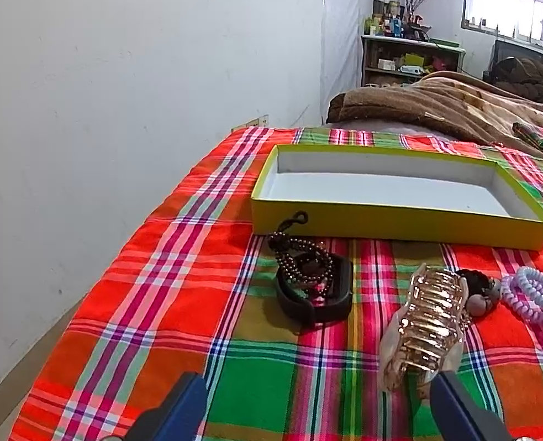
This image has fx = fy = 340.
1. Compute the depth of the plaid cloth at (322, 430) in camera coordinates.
Roughly 142 millimeters.
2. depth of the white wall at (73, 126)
Roughly 733 millimeters.
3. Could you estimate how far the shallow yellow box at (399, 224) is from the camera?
Roughly 263 millimeters.
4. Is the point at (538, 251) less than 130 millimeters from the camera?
No.
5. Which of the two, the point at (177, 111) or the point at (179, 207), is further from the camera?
The point at (177, 111).
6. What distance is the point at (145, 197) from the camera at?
Roughly 1010 millimeters.
